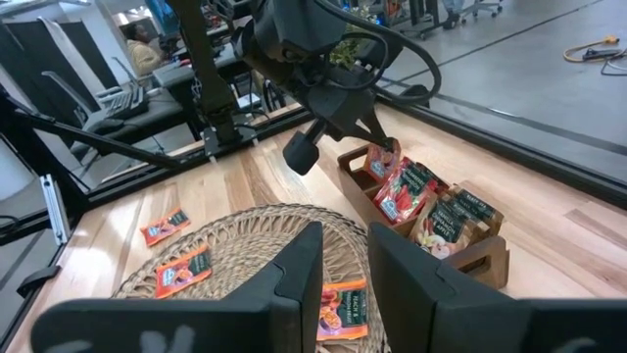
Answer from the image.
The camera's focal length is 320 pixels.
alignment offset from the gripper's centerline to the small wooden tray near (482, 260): 0.136 metres right, 0.109 metres down
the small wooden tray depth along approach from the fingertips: 0.139 metres
